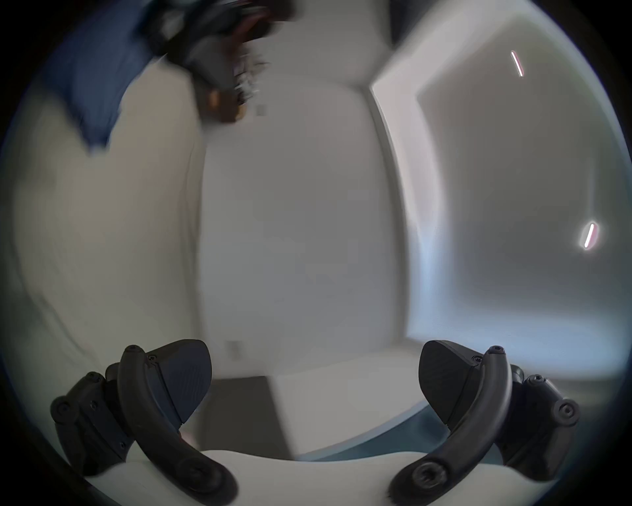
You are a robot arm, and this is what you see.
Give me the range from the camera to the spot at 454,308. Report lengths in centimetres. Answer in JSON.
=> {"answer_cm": 143.3}
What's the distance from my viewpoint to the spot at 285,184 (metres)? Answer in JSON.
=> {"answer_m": 1.499}
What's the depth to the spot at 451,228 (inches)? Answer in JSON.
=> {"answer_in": 58.7}
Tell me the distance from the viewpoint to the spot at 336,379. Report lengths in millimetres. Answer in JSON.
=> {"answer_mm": 1323}
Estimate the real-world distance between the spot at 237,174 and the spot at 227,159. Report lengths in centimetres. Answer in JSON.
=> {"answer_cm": 16.8}
